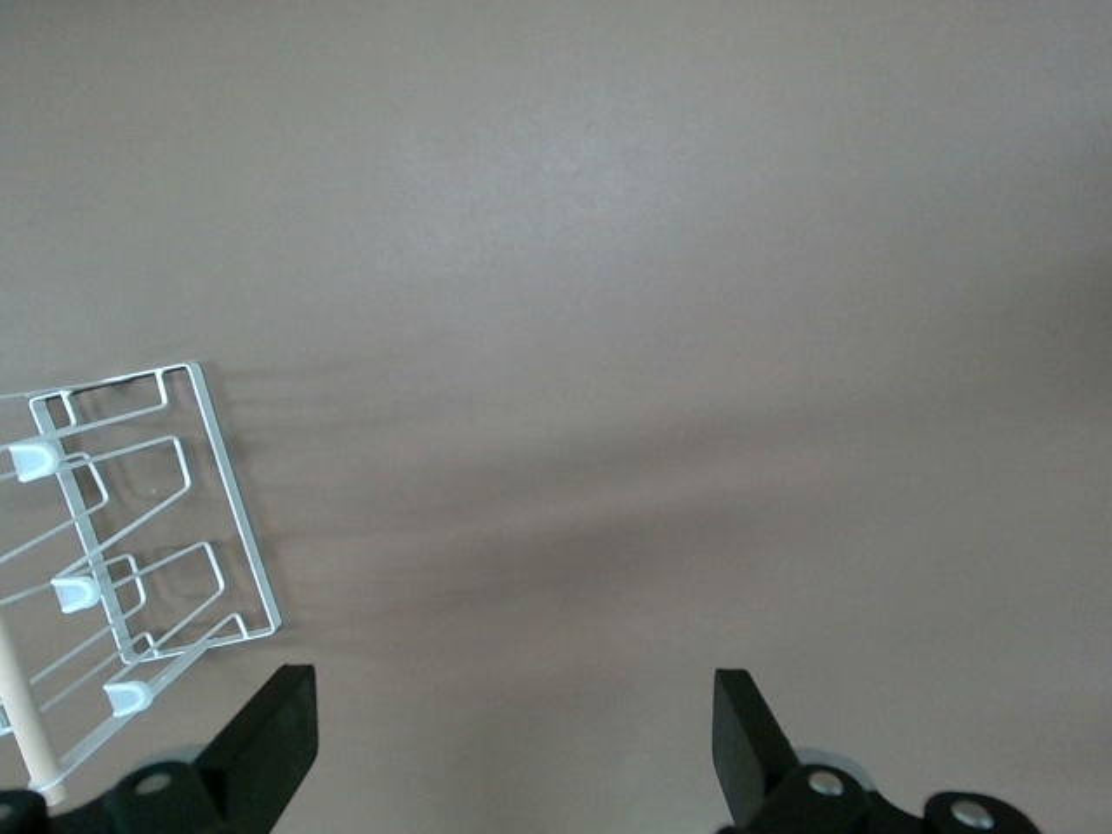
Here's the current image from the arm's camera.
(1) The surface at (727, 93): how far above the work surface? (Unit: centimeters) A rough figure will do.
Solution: 0
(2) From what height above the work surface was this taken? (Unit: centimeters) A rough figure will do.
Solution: 51
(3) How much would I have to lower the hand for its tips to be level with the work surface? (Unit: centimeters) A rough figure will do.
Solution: 36
